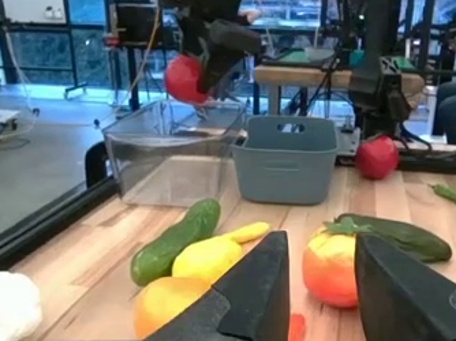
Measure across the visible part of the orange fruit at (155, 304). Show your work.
Physical size ≈ 5.3 cm
Endpoints: (133, 321), (193, 278)
Size in pixels = sqrt((193 - 133)^2 + (321 - 278)^2) = 74 px
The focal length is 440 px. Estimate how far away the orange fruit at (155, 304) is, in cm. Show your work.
Distance from the camera = focal length * physical size / size in pixels = 440 * 5.3 / 74 = 31.5 cm
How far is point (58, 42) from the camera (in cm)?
467.7
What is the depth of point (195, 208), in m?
0.499
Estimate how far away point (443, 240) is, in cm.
46.8
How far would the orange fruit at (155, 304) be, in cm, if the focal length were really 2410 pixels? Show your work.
Distance from the camera = focal length * physical size / size in pixels = 2410 * 5.3 / 74 = 172.6 cm
